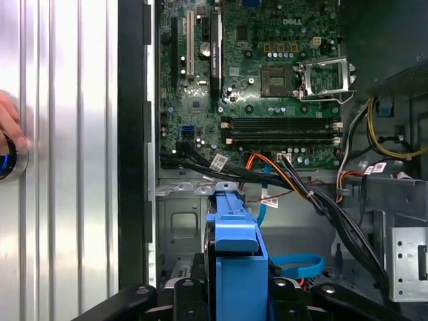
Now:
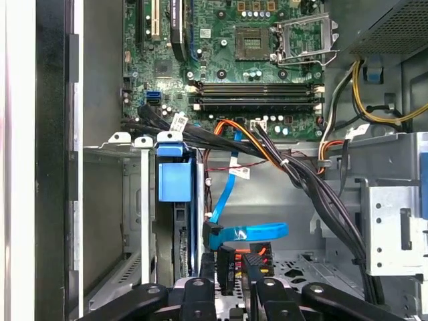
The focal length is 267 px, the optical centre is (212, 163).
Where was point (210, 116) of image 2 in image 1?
[240, 148]
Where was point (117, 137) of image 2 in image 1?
[181, 187]
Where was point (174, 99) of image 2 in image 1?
[206, 132]
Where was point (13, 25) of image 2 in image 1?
[57, 63]
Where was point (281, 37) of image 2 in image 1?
[303, 76]
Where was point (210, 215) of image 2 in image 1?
hidden
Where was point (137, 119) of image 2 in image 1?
[174, 151]
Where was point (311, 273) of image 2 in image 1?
hidden
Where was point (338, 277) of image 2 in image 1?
hidden
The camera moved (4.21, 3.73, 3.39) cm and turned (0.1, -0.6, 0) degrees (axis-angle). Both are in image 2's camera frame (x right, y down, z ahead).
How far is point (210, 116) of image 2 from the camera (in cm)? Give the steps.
In image 1: (240, 148)
Lens distortion: small
Corrected for the turn = (240, 148) rotated by (-0.1, 0.6, 0) degrees = (243, 148)
Disparity in x = 243 − 210 = 33 px
Pixels from centre = 243 − 212 = 31 px
Depth = (focal length × move right − pixels from centre × move ahead) ÷ disparity = (267 × 4.21 − 31 × 3.39) ÷ 33 = (1124.07 − 105.09) ÷ 33 = 1018.98 ÷ 33 = 30.9 cm
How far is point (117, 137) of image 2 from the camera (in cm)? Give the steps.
In image 1: (181, 187)
Lens distortion: small
Corrected for the turn = (181, 187) rotated by (-0.1, 0.6, 0) degrees = (184, 187)
Disparity in x = 184 − 117 = 67 px
Pixels from centre = 184 − 212 = -28 px
Depth = (focal length × move right − pixels from centre × move ahead) ÷ disparity = (267 × 4.21 − (-28) × 3.39) ÷ 67 = (1124.07 − (-94.92)) ÷ 67 = 1218.99 ÷ 67 = 18.2 cm
